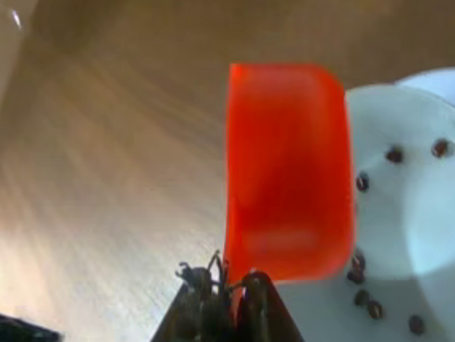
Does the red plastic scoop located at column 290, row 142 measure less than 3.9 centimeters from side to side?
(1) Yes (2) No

1

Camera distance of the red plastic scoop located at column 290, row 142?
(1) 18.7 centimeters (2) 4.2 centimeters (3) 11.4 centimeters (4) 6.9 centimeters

3

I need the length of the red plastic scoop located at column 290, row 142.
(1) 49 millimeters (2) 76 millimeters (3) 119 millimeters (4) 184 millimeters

1

